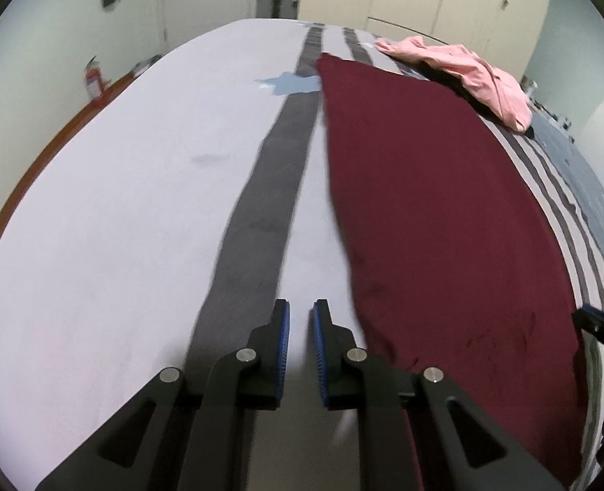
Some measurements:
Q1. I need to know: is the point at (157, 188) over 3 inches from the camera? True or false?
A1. true

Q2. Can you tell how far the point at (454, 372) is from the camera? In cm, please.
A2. 10.8 centimetres

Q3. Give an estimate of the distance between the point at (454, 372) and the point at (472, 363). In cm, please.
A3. 1.5 centimetres

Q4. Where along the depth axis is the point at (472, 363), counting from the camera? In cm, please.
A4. 11.0 centimetres

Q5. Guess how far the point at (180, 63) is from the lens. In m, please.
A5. 0.311 metres

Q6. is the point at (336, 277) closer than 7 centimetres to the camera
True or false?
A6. false

